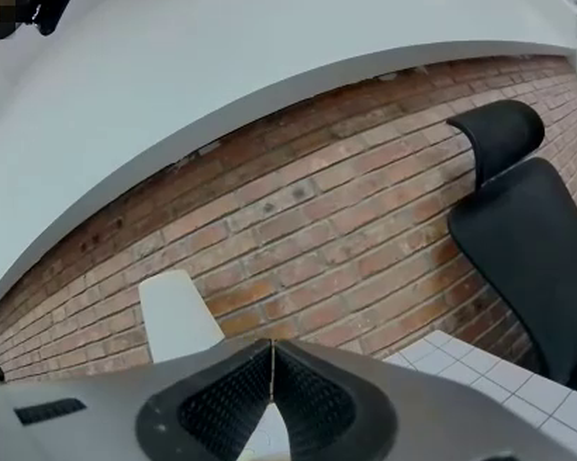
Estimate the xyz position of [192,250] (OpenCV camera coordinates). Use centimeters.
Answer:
(-25.6, 5.4, 52.9)

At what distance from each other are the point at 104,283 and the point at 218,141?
578mm

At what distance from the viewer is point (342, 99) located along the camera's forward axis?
579 millimetres

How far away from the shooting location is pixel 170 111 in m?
0.447

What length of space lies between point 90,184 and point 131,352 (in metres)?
0.503

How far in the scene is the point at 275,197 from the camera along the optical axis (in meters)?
0.540

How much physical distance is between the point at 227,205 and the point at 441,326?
2.101 feet

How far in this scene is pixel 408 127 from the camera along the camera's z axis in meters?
0.555

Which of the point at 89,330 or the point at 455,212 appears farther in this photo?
the point at 89,330

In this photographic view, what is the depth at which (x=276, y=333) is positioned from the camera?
48.1 cm

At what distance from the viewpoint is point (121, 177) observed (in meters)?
0.468

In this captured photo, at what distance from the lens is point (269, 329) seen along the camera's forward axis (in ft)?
1.588

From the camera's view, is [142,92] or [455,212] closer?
[455,212]

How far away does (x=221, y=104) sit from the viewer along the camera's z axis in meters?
0.439

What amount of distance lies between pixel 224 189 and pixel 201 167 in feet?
0.333

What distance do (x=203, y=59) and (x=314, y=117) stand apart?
35.4 centimetres

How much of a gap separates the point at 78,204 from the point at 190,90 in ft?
1.474

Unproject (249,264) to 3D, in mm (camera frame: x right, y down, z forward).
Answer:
(-95, 85, 514)

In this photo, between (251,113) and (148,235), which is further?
(148,235)

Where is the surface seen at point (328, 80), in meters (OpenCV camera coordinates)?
(0.112, -0.398, 0.502)

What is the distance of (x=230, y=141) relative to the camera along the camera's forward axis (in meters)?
0.576
